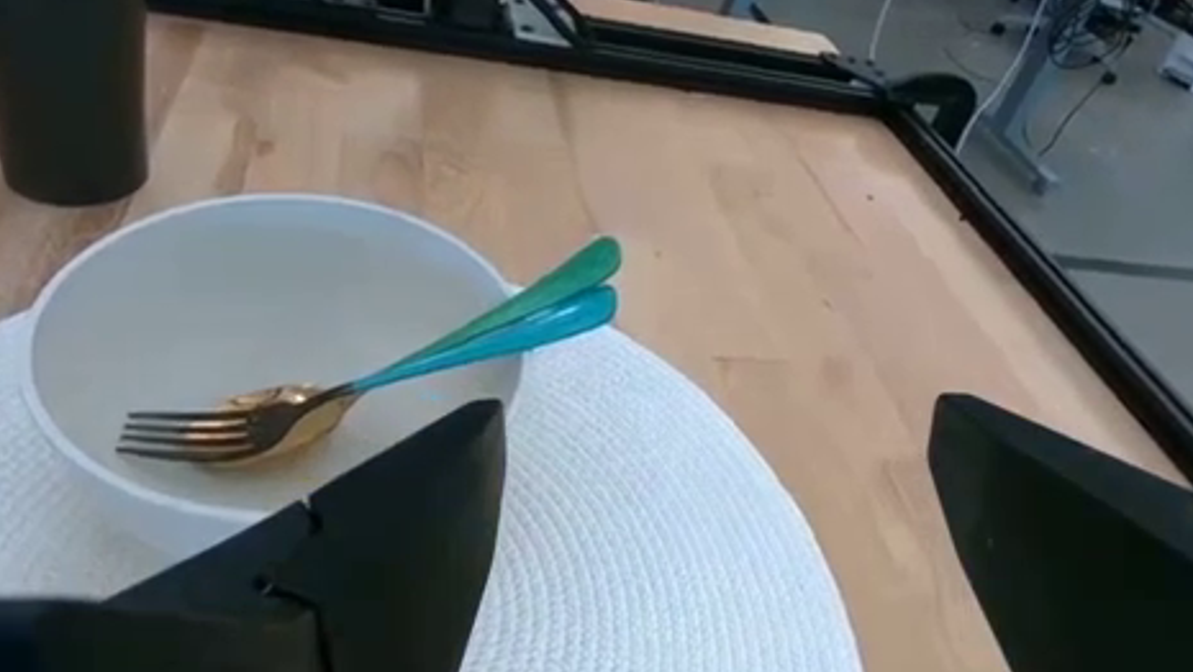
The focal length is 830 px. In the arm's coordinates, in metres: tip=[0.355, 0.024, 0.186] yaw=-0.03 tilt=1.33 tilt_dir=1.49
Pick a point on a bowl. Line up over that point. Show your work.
Bowl: at (252, 293)
Where the gripper would land: below the image
Error right in the image ~ -0.129 m
Error up in the image ~ 0.177 m
Image right, in the arm's axes = (cos(yaw), sin(yaw)) = (cos(-0.03), sin(-0.03)) = (1.000, -0.030)
Image up, in the arm's axes = (-sin(yaw), cos(yaw)) = (0.030, 1.000)
Move = error right * image right + error up * image up = -0.129 * (1.000, -0.030) + 0.177 * (0.030, 1.000) = (-0.124, 0.181) m
Goal = tip + move = (0.355, 0.024) + (-0.124, 0.181) = (0.231, 0.205) m
Distance to move = sqrt((-0.124)**2 + 0.181**2) = 0.219 m
Already lined up (within 0.02 m)? 0.219 >= 0.02, so no
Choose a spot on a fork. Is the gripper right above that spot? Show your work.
Fork: at (239, 434)
Where the gripper would land: below the image
Error right in the image ~ -0.116 m
Error up in the image ~ 0.128 m
Image right, in the arm's axes = (cos(yaw), sin(yaw)) = (cos(-0.03), sin(-0.03)) = (1.000, -0.030)
Image up, in the arm's axes = (-sin(yaw), cos(yaw)) = (0.030, 1.000)
Move = error right * image right + error up * image up = -0.116 * (1.000, -0.030) + 0.128 * (0.030, 1.000) = (-0.112, 0.131) m
Goal = tip + move = (0.355, 0.024) + (-0.112, 0.131) = (0.243, 0.155) m
Distance to move = sqrt((-0.112)**2 + 0.131**2) = 0.172 m
Lined up (within 0.02 m)? 0.172 >= 0.02, so no
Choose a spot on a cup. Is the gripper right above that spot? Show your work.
Cup: at (42, 39)
Where the gripper would land: below the image
Error right in the image ~ -0.239 m
Error up in the image ~ 0.251 m
Image right, in the arm's axes = (cos(yaw), sin(yaw)) = (cos(-0.03), sin(-0.03)) = (1.000, -0.030)
Image up, in the arm's axes = (-sin(yaw), cos(yaw)) = (0.030, 1.000)
Move = error right * image right + error up * image up = -0.239 * (1.000, -0.030) + 0.251 * (0.030, 1.000) = (-0.231, 0.258) m
Goal = tip + move = (0.355, 0.024) + (-0.231, 0.258) = (0.124, 0.282) m
Distance to move = sqrt((-0.231)**2 + 0.258**2) = 0.346 m
Lined up (within 0.02 m)? 0.346 >= 0.02, so no
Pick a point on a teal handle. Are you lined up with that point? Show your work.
Teal handle: at (583, 311)
Where the gripper would land: below the image
Error right in the image ~ -0.007 m
Error up in the image ~ 0.148 m
Image right, in the arm's axes = (cos(yaw), sin(yaw)) = (cos(-0.03), sin(-0.03)) = (1.000, -0.030)
Image up, in the arm's axes = (-sin(yaw), cos(yaw)) = (0.030, 1.000)
Move = error right * image right + error up * image up = -0.007 * (1.000, -0.030) + 0.148 * (0.030, 1.000) = (-0.003, 0.148) m
Goal = tip + move = (0.355, 0.024) + (-0.003, 0.148) = (0.352, 0.172) m
Distance to move = sqrt((-0.003)**2 + 0.148**2) = 0.148 m
Lined up (within 0.02 m)? 0.148 >= 0.02, so no
